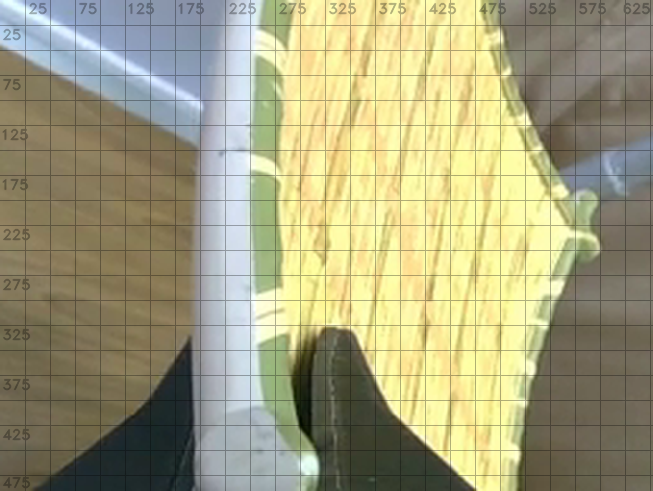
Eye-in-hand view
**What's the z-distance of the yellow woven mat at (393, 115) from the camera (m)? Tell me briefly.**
Somewhere near 0.200 m.

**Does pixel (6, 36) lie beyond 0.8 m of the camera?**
nope

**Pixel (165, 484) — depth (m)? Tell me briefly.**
About 0.087 m from the camera.

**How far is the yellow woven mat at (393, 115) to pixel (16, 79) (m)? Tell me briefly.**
Somewhere around 0.403 m.

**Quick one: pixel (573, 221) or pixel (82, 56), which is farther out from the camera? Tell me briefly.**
pixel (82, 56)

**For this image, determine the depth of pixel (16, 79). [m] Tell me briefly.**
Roughly 0.551 m.

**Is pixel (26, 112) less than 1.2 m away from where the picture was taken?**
yep

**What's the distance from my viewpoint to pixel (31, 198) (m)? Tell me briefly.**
Looks like 0.530 m.

